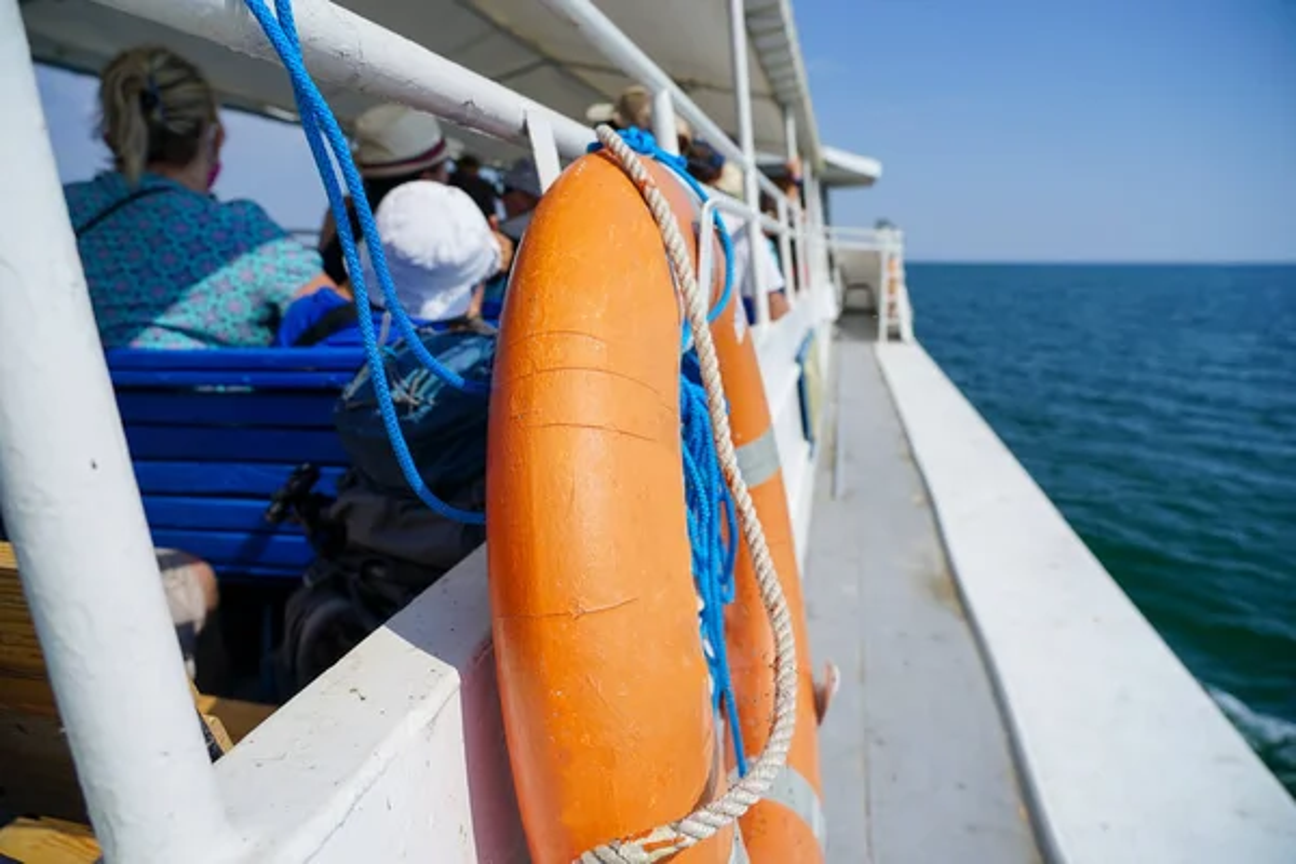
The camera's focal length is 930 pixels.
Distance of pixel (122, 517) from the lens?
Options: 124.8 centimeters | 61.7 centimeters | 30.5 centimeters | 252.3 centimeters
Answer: 61.7 centimeters
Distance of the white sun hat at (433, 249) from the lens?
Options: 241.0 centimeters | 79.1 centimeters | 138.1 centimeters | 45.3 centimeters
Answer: 138.1 centimeters
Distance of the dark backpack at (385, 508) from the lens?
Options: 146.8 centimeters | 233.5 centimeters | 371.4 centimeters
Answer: 146.8 centimeters
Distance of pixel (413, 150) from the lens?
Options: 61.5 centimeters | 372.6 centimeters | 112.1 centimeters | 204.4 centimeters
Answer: 204.4 centimeters
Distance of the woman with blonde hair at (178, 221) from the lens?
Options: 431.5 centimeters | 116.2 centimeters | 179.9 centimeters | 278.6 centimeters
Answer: 179.9 centimeters
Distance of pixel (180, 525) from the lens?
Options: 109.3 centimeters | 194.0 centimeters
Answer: 194.0 centimeters
